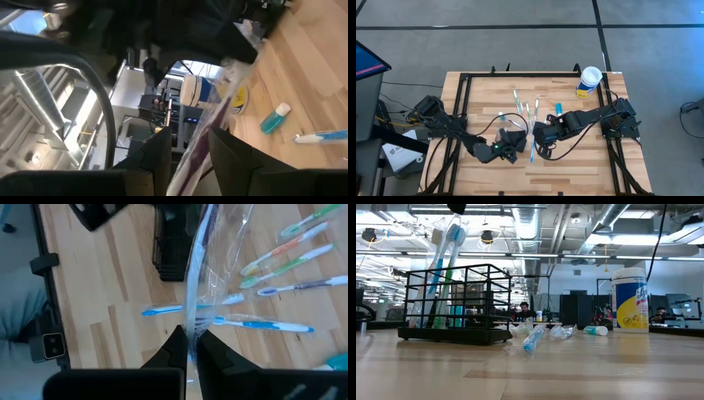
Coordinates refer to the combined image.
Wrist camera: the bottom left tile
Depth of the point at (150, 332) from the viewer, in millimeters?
331 mm
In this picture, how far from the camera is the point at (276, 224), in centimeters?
32.7 cm
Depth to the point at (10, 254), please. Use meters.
1.337 m
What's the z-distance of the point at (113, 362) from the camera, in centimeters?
33.3 cm
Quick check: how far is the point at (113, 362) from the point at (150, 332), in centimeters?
9.1 cm
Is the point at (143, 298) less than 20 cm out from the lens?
no
